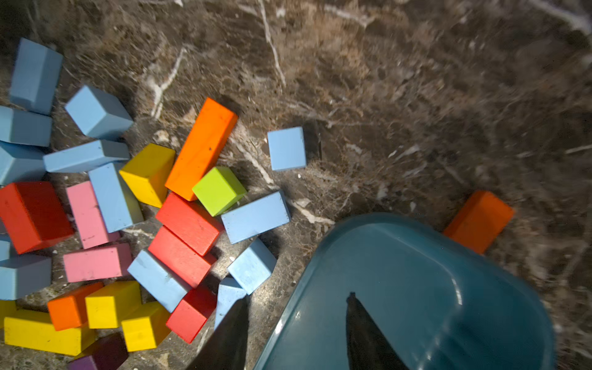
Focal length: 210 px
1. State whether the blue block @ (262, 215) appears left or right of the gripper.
left
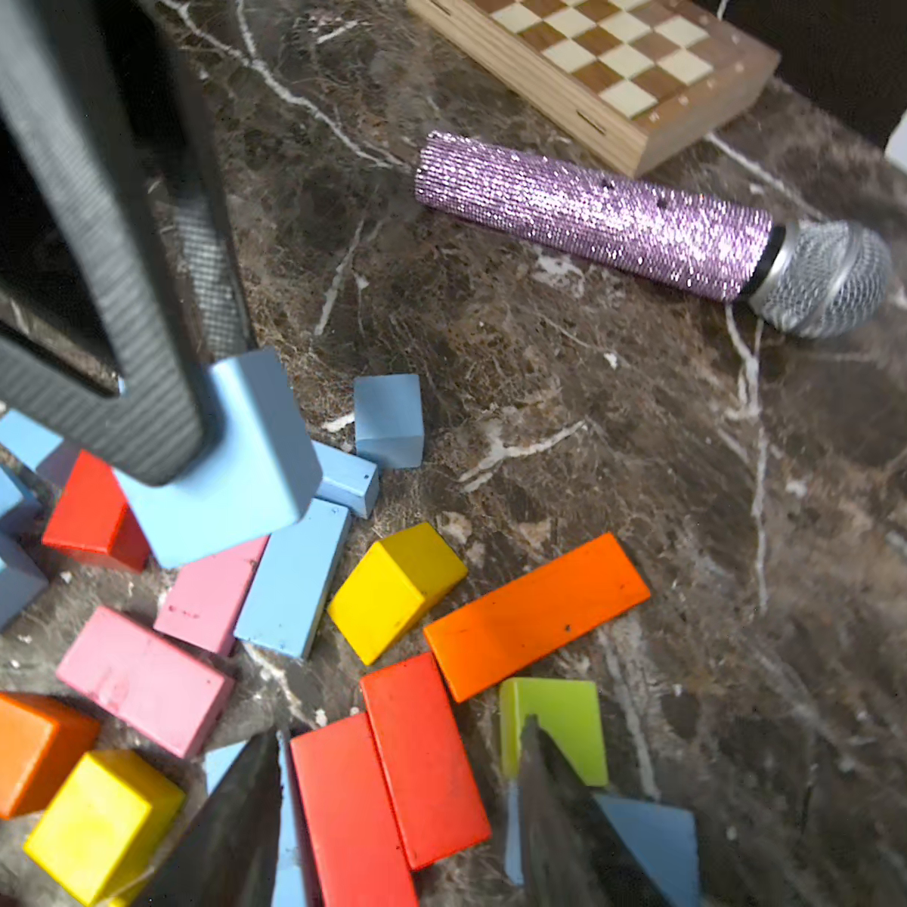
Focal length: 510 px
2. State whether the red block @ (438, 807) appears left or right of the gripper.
right
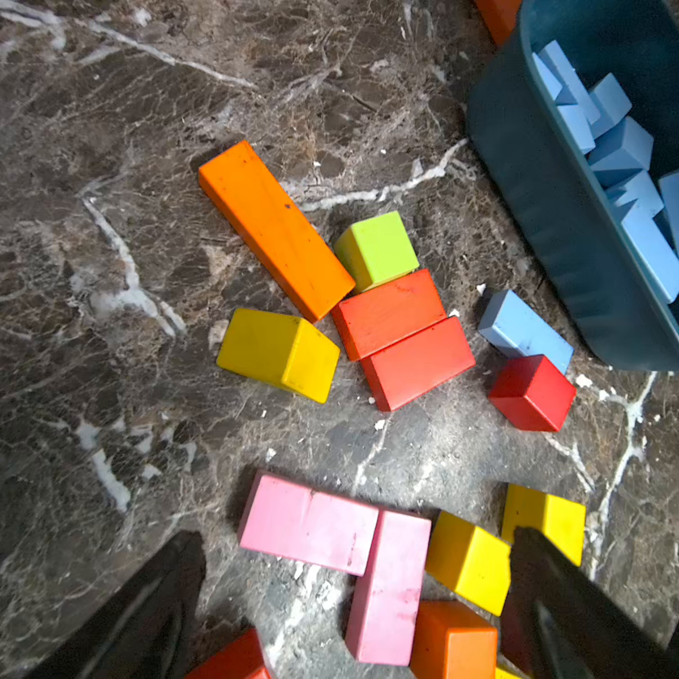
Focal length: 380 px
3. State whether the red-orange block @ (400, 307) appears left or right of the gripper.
right
